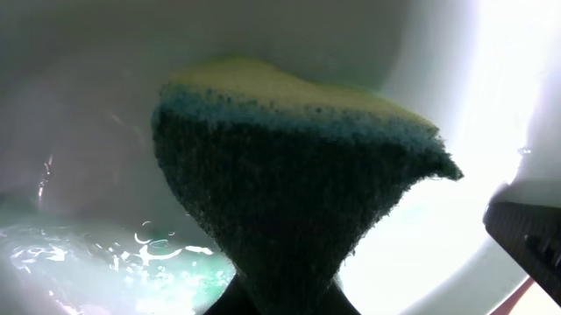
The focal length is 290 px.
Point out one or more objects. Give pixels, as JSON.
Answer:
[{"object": "sponge", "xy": [298, 192]}]

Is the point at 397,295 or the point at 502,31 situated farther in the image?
the point at 397,295

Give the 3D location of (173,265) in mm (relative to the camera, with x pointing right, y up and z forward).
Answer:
(-35, -35, 92)

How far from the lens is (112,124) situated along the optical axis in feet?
0.221

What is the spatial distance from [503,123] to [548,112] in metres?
0.017

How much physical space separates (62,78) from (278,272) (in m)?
0.061

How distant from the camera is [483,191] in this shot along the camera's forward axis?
10.8 centimetres

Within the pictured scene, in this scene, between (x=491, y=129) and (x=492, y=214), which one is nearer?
(x=491, y=129)

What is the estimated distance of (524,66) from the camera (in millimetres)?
83

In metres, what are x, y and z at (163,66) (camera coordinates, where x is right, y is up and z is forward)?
(-0.026, 0.020, 0.063)

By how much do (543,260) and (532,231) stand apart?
0.035 feet

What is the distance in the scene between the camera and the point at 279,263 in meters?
0.062

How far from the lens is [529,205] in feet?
0.357

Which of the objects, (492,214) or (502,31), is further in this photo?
(492,214)

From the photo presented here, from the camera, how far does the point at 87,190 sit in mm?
73

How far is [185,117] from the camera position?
0.217ft

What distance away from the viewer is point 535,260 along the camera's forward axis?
107 millimetres

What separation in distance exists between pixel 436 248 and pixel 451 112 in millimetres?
63
